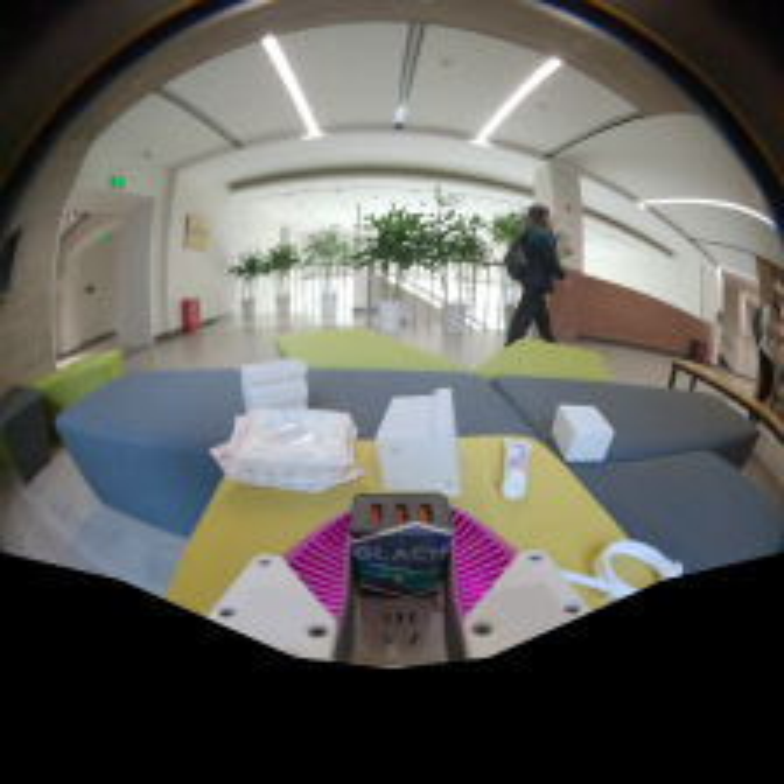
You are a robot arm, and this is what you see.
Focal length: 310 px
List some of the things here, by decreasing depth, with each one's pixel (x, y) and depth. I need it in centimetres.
1. green potted plant: [327, 253]; 556.7 cm
2. green potted plant: [285, 257]; 552.5 cm
3. green potted plant: [246, 267]; 541.9 cm
4. red fire extinguisher box: [190, 309]; 417.0 cm
5. green potted plant: [505, 229]; 361.0 cm
6. green potted plant: [453, 239]; 356.6 cm
7. green potted plant: [393, 243]; 355.5 cm
8. green ottoman: [337, 348]; 112.5 cm
9. green ottoman: [533, 358]; 110.8 cm
10. white box: [579, 432]; 41.4 cm
11. white wet wipes pack: [278, 449]; 29.2 cm
12. white box: [418, 449]; 27.5 cm

